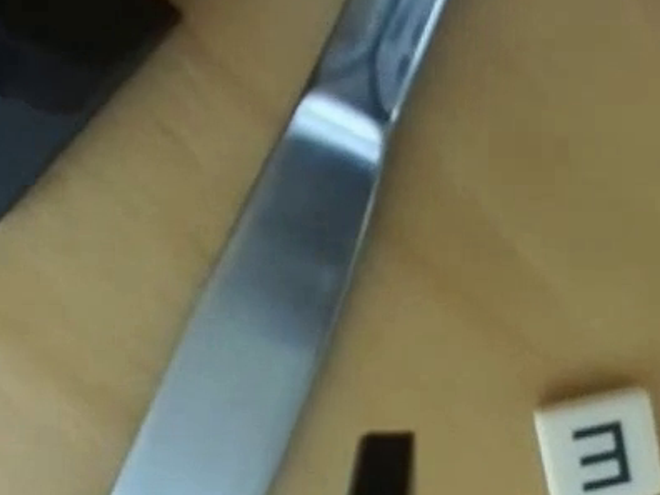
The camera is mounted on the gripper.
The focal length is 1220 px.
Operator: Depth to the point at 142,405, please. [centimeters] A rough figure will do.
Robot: 19 centimeters
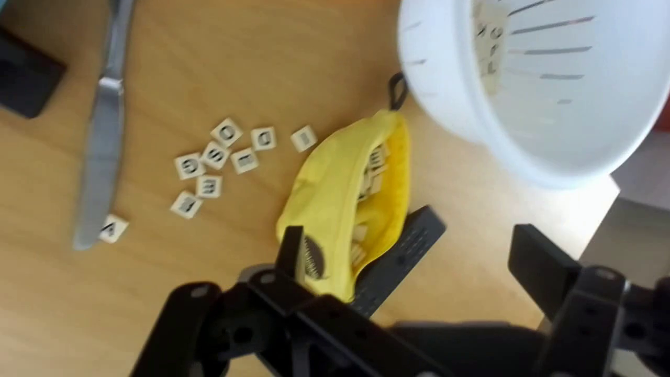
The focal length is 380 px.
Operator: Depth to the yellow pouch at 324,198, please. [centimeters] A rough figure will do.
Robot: 34 centimeters
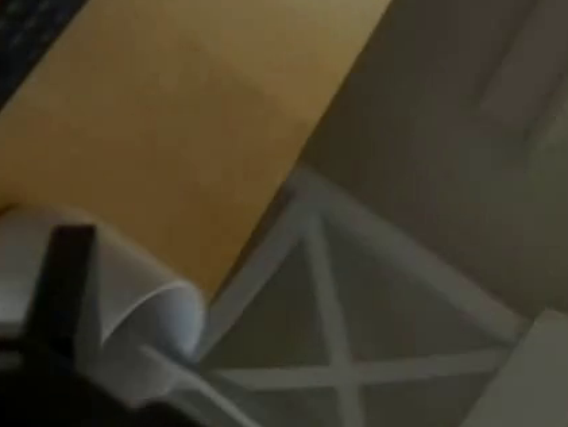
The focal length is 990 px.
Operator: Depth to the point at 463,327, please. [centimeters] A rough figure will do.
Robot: 140 centimeters
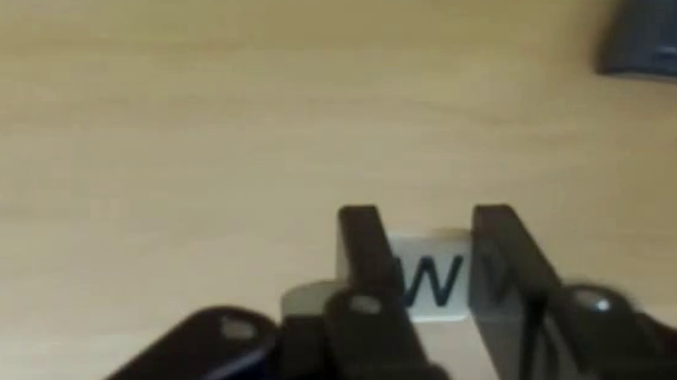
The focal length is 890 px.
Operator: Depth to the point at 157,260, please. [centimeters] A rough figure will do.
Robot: 27 centimeters
